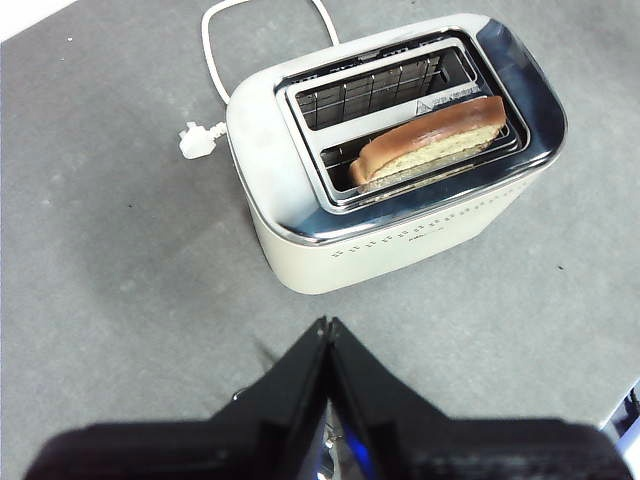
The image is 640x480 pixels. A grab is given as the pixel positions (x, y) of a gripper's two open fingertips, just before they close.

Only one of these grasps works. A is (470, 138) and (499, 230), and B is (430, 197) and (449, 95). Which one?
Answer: B

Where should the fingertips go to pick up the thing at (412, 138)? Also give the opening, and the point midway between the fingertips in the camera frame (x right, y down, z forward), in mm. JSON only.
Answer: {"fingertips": [[412, 107], [438, 194]], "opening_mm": 70, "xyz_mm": [68, -63, 317]}

